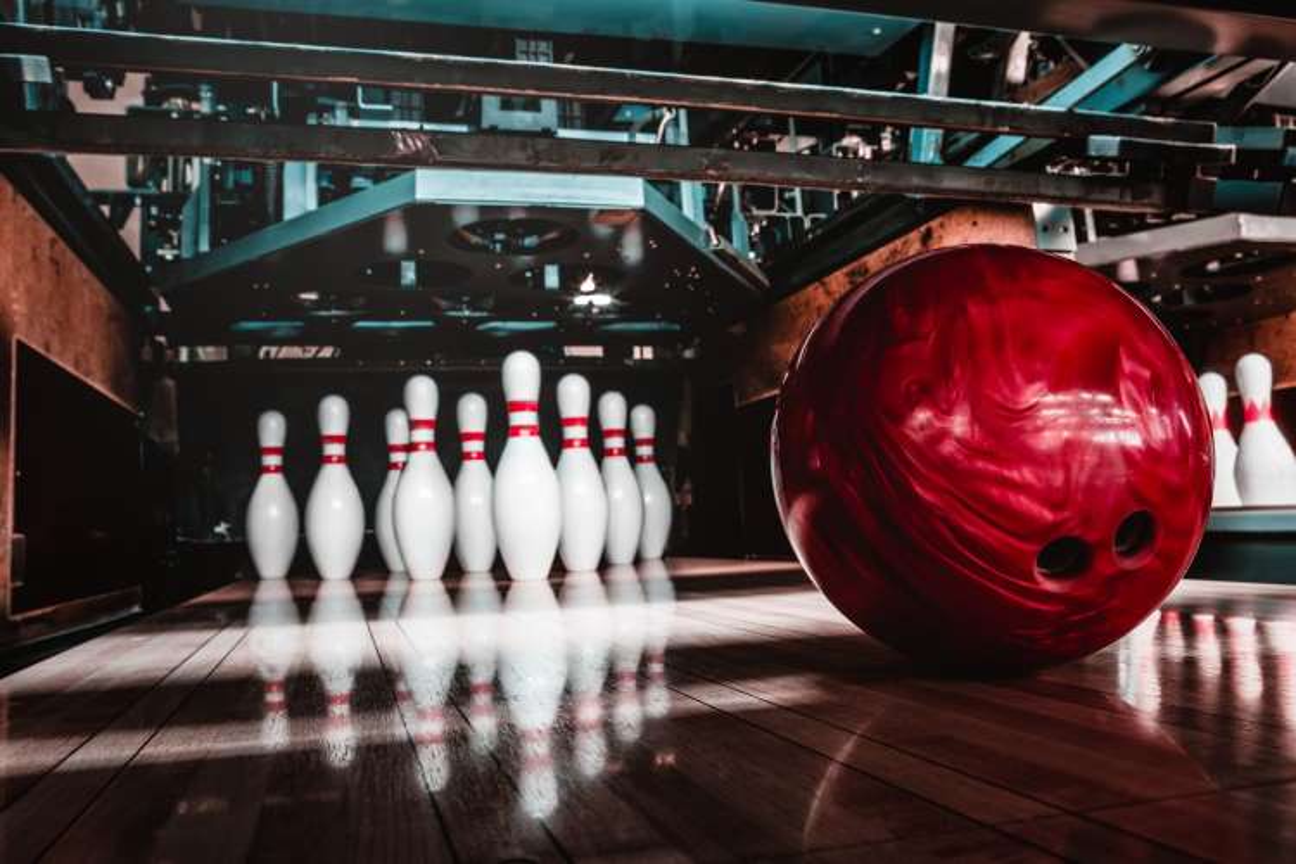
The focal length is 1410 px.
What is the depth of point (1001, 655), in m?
1.10
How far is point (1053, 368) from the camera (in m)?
1.06
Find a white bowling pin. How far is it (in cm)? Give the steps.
Pixel: (526, 479)
Edge pixels: (520, 351), (529, 578)
Size in the image = √((529 − 520)² + (578 − 351)²) = 227 px
True size ≈ 38.0 cm
Depth = focal length × true size / size in the image = 1410 × 38.0 / 227 = 236.0 cm
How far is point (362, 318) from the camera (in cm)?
259.7
